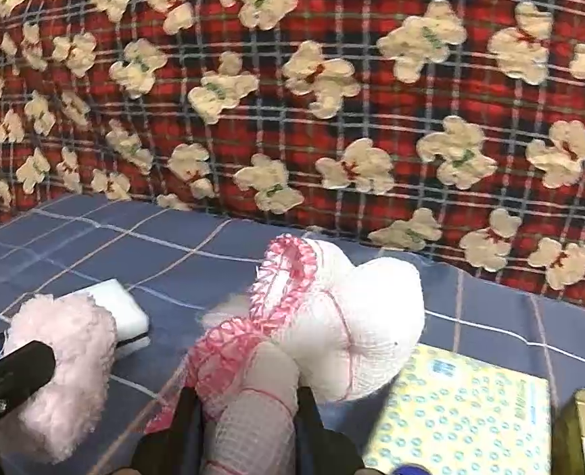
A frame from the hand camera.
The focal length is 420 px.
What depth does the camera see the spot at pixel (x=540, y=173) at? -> approx. 355 mm
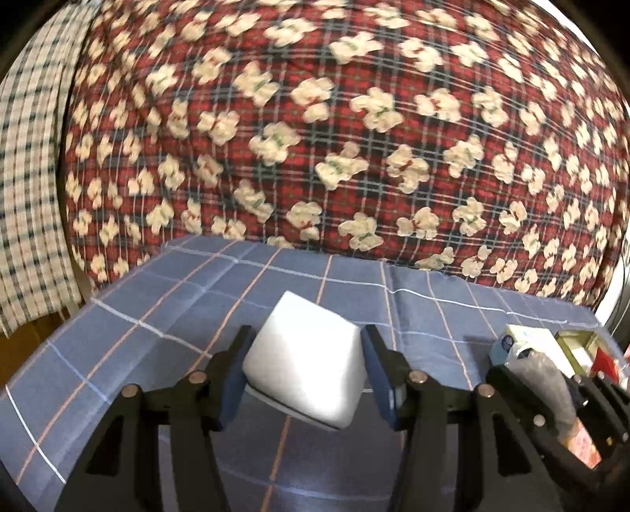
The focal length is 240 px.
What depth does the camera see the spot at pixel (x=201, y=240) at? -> approx. 424 mm
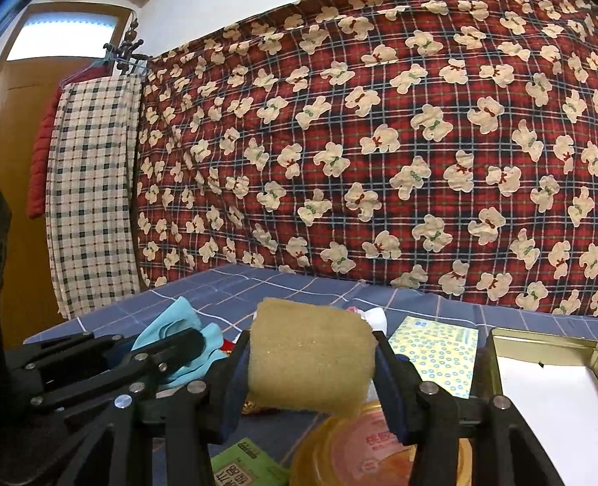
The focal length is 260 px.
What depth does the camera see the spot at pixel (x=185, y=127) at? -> approx. 696 mm
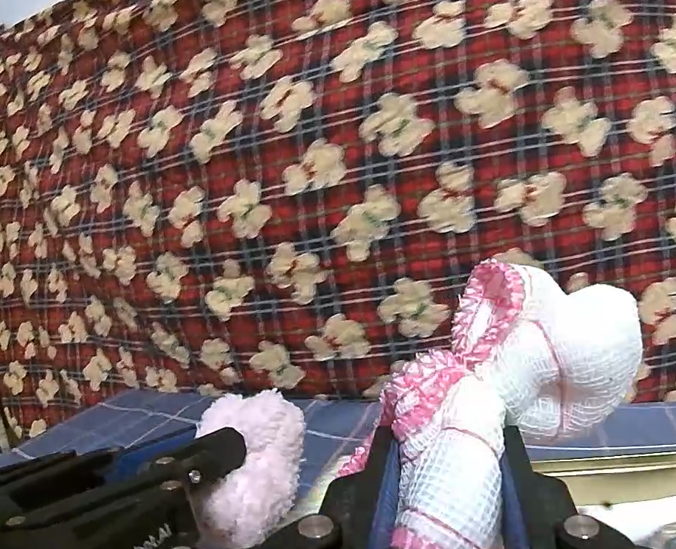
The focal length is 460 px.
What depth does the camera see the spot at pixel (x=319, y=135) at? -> approx. 513 mm
